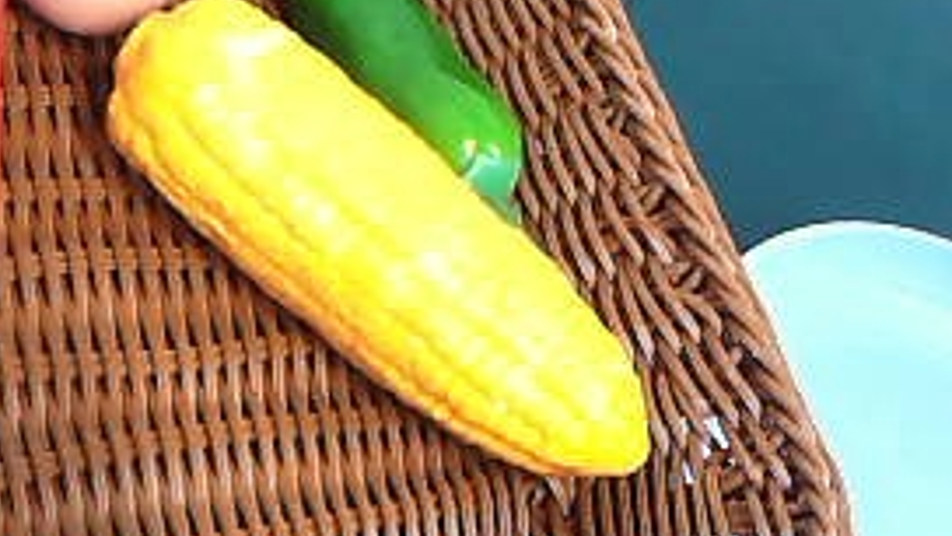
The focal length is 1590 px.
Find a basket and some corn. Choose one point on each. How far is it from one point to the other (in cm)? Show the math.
Basket: at (96, 467), depth ≈ 31.4 cm
Corn: at (267, 148), depth ≈ 31.9 cm
Gap in the image plane ≈ 7.2 cm
Depth gap = 31.9 - 31.4 = 0.5 cm
Total distance = sqrt(gap in the image plane^2 + depth gap^2) = sqrt(7.2^2 + 0.5^2) = 7.2 cm
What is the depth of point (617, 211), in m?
0.367
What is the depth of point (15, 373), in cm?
31.7
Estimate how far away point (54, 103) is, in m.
0.353
